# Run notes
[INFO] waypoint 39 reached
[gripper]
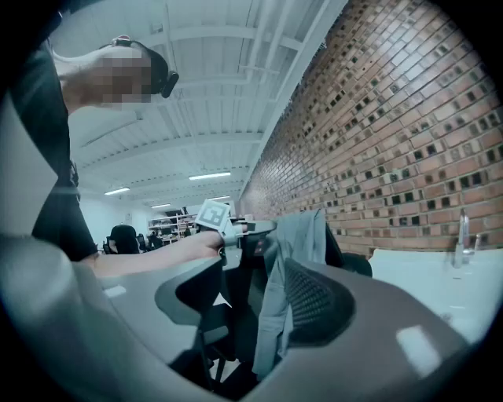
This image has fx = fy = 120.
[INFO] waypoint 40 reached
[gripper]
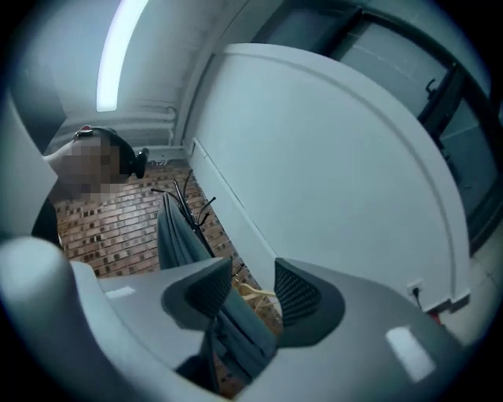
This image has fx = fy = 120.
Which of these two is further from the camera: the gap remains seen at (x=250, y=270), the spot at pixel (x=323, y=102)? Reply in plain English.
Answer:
The farther one is the gap remains seen at (x=250, y=270).
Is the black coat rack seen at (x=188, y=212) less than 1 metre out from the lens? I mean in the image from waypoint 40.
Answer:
Yes
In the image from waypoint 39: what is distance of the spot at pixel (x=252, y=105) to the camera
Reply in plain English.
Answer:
The camera is 1.67 metres from the spot at pixel (x=252, y=105).
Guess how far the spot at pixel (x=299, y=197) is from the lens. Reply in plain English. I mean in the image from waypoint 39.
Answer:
Around 1.37 metres.
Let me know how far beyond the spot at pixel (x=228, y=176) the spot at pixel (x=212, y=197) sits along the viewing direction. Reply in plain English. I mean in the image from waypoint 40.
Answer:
The spot at pixel (x=212, y=197) is 0.21 metres farther back.
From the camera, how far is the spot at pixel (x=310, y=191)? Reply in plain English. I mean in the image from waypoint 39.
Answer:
Somewhere near 1.15 metres.
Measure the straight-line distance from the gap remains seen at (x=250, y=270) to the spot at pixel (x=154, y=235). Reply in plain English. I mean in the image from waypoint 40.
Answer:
Close to 0.87 metres.
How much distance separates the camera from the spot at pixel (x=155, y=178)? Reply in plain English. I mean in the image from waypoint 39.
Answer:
I'd estimate 3.50 metres.
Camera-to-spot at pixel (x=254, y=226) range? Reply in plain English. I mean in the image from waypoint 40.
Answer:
Around 0.87 metres.
